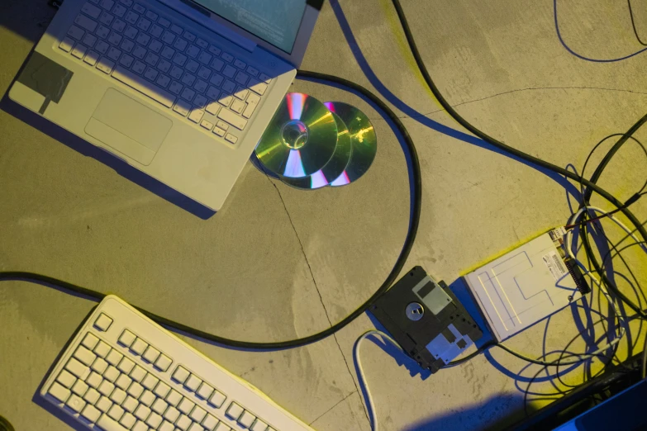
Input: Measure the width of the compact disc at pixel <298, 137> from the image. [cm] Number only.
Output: 12.1
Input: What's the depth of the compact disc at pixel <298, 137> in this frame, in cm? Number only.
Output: 82.5
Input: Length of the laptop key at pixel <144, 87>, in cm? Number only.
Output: 8.9
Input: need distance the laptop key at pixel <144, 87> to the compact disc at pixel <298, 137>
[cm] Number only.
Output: 22.1
